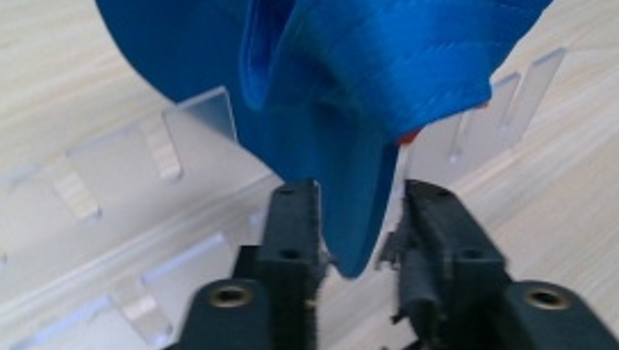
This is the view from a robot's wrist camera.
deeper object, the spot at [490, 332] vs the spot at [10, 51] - the spot at [10, 51]
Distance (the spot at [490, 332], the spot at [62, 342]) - 12.2 centimeters
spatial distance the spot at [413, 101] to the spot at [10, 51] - 32.9 centimeters
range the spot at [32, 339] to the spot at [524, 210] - 23.0 centimeters
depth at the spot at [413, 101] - 10.5 centimeters
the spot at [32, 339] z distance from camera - 13.5 centimeters
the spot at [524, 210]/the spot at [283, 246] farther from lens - the spot at [524, 210]
